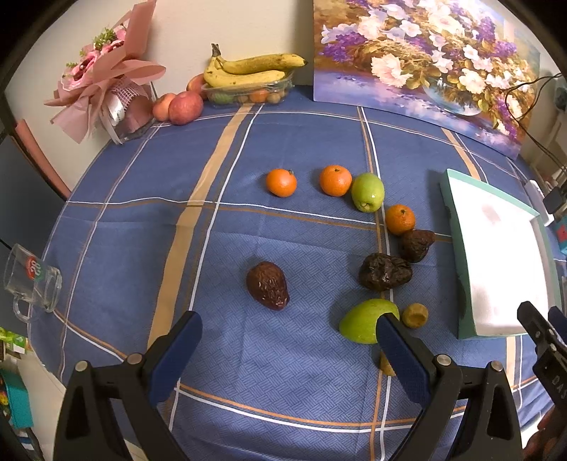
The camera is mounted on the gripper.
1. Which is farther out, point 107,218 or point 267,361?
point 107,218
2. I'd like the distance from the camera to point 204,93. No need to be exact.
about 34 cm
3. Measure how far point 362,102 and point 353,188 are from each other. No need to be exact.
about 27 cm
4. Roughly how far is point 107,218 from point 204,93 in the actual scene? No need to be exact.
about 31 cm
